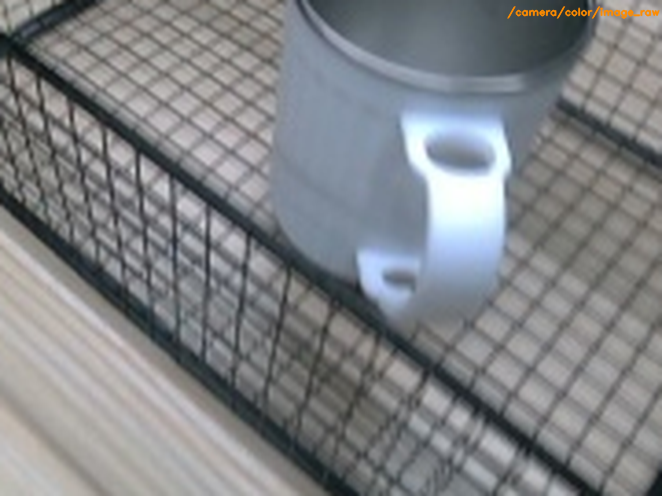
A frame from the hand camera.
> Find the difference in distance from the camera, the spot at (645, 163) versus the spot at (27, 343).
8.4cm
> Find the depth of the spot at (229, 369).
27.5cm
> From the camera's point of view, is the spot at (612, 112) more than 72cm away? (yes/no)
no
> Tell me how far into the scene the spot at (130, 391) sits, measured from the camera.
26.7cm
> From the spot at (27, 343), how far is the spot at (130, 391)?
4.2cm
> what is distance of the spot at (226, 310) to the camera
28.7cm
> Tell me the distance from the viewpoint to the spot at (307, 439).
26.4cm
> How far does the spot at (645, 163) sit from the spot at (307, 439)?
19.6cm
